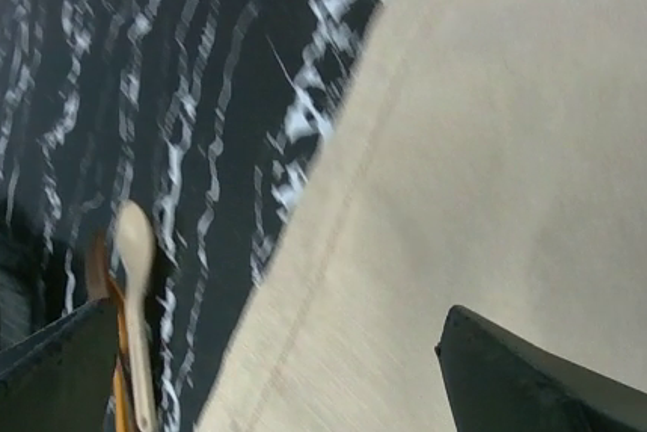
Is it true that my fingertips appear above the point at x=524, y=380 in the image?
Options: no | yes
yes
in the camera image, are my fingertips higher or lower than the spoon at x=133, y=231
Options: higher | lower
lower
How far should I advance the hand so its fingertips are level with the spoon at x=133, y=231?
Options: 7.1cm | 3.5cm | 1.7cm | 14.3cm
14.3cm
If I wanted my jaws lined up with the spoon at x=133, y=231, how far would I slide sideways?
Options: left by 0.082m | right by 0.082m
left by 0.082m
